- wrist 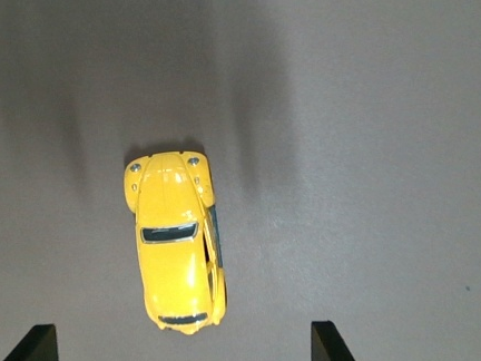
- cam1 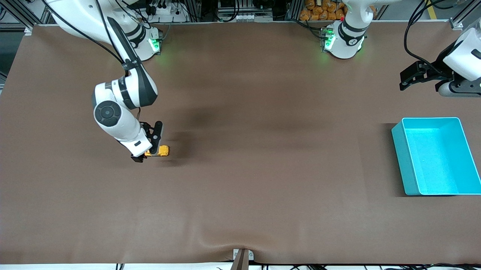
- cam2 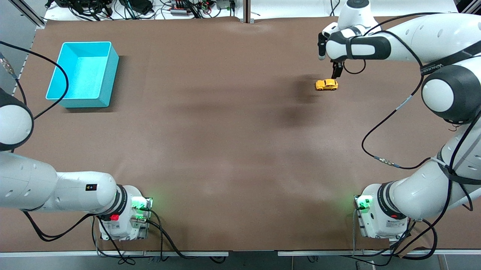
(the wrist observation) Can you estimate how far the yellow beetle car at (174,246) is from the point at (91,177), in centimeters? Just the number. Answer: 6.8
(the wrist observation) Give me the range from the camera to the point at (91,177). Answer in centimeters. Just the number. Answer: 23.4
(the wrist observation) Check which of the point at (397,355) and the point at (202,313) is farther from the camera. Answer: point at (397,355)
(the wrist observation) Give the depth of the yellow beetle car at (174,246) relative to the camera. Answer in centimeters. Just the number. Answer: 20.4
